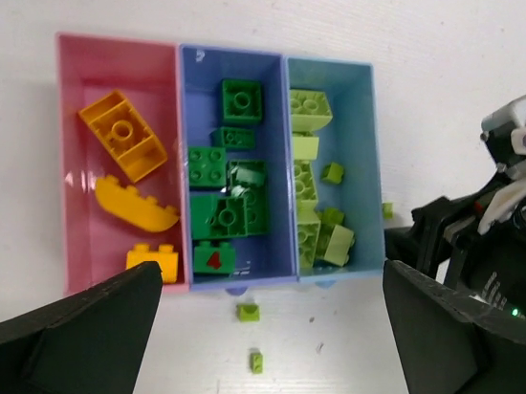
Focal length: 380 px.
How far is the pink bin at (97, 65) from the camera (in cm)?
27.3
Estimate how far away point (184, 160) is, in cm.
24.8
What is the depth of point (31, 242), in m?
0.280
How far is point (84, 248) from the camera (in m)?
0.268
